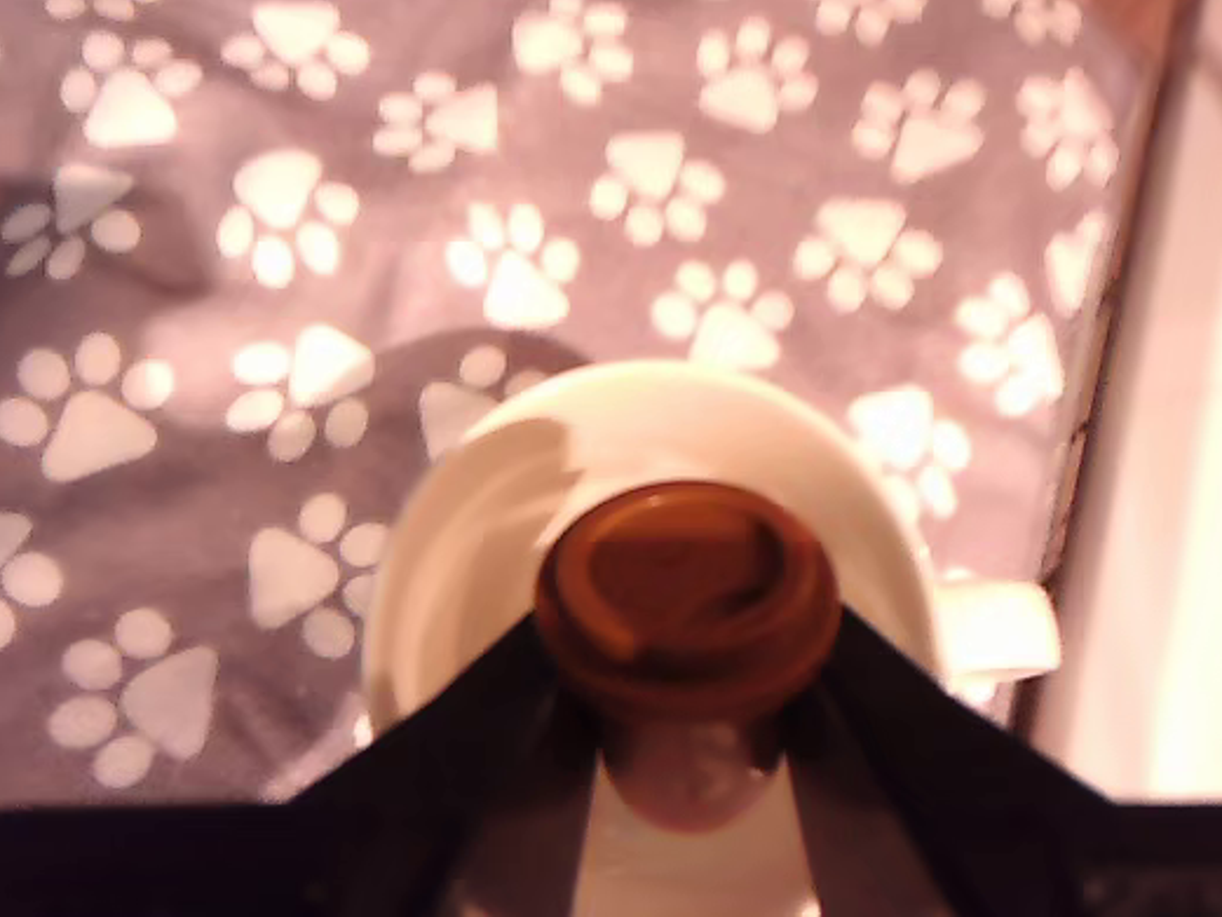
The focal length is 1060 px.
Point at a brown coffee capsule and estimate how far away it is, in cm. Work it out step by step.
Pixel: (688, 603)
Edge pixels: (631, 490), (770, 772)
Size in the image = √((770 - 631)² + (772 - 490)²) = 314 px
Real size ≈ 3.3 cm
Distance = focal length × real size / size in the image = 1060 × 3.3 / 314 = 11.1 cm
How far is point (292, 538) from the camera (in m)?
0.223
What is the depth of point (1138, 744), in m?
0.213
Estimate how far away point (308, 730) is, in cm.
20.9
